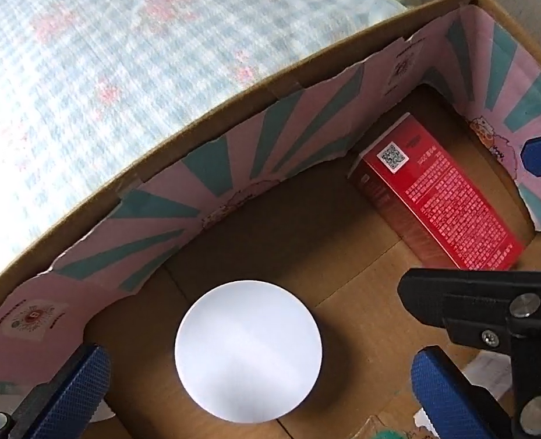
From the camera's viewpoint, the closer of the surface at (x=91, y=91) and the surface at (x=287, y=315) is the surface at (x=287, y=315).
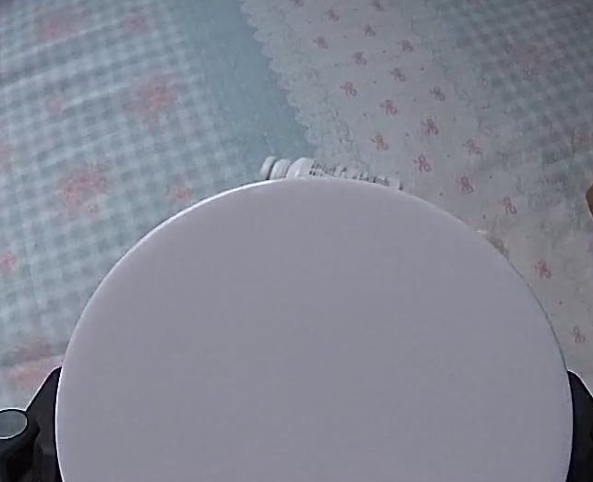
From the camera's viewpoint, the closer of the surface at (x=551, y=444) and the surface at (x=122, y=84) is the surface at (x=551, y=444).
